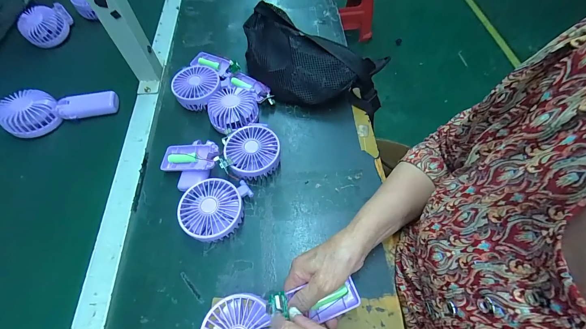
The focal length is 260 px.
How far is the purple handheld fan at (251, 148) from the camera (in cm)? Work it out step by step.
Edge pixels: (223, 151), (280, 151)
Real size ≈ 9.3 cm
Apparent size = 280 − 223 = 57 px
Distance from the camera = focal length × real size / apparent size = 260 × 9.3 / 57 = 42.4 cm
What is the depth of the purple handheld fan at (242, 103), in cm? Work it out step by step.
Edge pixels: (249, 76), (221, 133)
Real size ≈ 11.6 cm
Apparent size = √((249 − 221)² + (133 − 76)²) = 64 px
Distance from the camera = focal length × real size / apparent size = 260 × 11.6 / 64 = 47.1 cm
